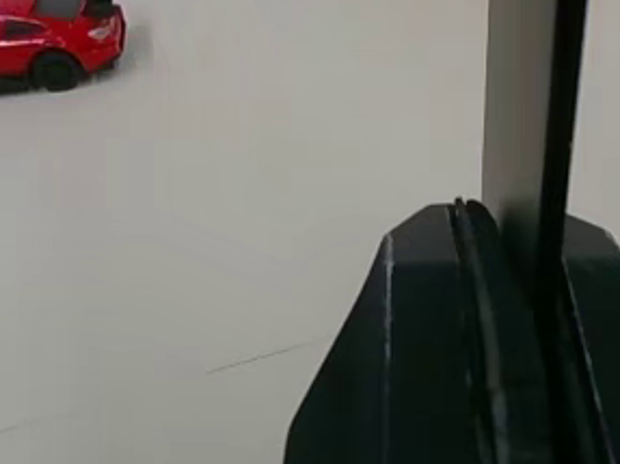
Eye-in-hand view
From the viewpoint of this photo, point x=428, y=279 is seven centimetres away.
Straight-line distance, point x=11, y=454 to point x=428, y=279: fifteen centimetres.
From where the picture was taken, point x=11, y=454 is about nineteen centimetres away.
Point x=197, y=398 lies at a distance from point x=57, y=152 of about twelve centimetres.
Point x=104, y=111 lies at roughly thirty centimetres from the camera.
